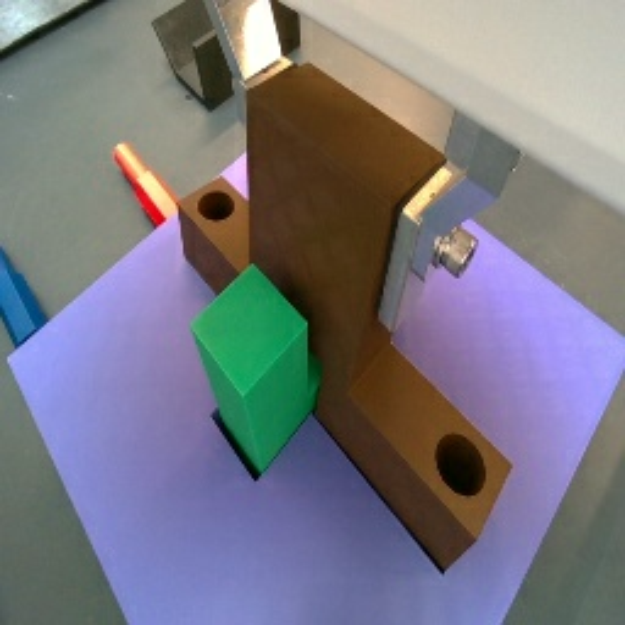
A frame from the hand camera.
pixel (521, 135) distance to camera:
2.5 inches.
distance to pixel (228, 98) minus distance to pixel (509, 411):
7.7 inches.
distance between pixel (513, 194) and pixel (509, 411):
7.2 inches.
